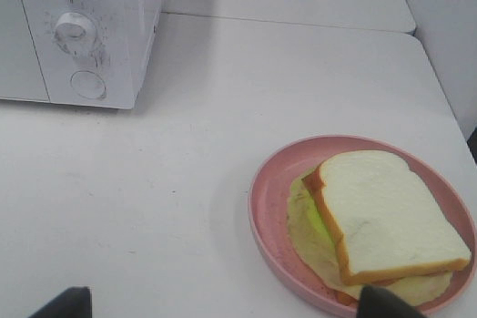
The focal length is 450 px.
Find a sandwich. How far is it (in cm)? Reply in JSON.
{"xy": [366, 222], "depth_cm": 38.7}
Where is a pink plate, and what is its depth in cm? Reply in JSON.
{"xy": [301, 155], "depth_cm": 47.9}
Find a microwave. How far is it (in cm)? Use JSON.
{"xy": [71, 52], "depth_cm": 43.9}
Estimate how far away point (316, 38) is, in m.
0.67
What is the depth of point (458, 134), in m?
0.55
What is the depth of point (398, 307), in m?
0.10
